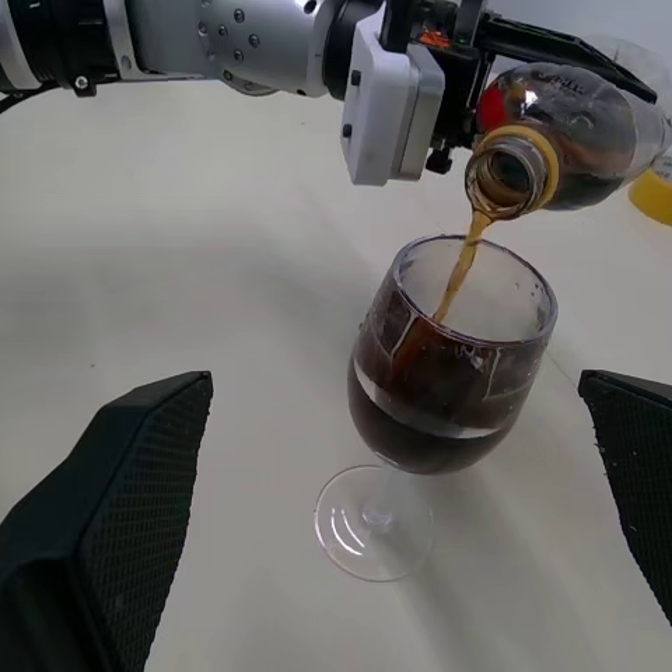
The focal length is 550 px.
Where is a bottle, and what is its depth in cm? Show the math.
Pixel: (566, 139)
Edge pixels: (571, 66), (571, 209)
Span in pixels = 209 - 66 = 143 px
Physical span ≈ 4.9 cm
Depth = focal length × physical span / span in pixels = 550 × 4.9 / 143 = 18.8 cm
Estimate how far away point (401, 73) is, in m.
0.19
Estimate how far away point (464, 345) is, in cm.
17.5
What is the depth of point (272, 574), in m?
0.28
